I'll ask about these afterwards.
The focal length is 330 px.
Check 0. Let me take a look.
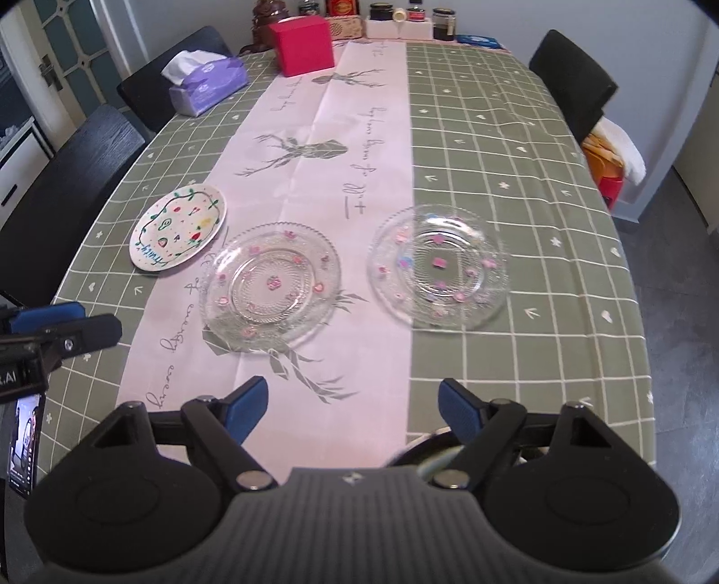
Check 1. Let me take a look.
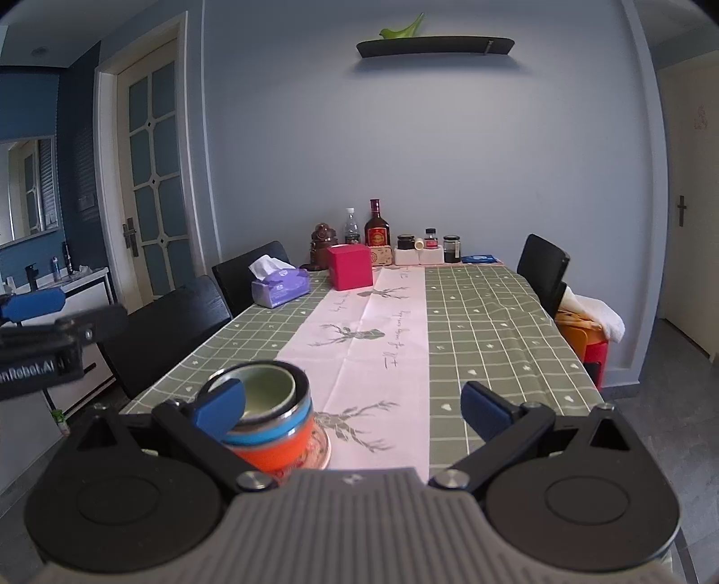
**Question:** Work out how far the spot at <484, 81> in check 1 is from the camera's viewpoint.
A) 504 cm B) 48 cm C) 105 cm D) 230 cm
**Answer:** C)

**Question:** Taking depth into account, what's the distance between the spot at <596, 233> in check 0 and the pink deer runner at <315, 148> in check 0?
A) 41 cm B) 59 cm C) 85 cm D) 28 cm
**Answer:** A)

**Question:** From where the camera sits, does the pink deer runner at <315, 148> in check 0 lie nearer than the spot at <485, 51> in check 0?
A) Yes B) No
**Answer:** A)

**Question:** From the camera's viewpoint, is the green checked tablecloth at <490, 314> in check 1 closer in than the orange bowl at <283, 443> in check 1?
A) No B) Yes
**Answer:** A)

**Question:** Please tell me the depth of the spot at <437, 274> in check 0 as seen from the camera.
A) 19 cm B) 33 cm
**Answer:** B)

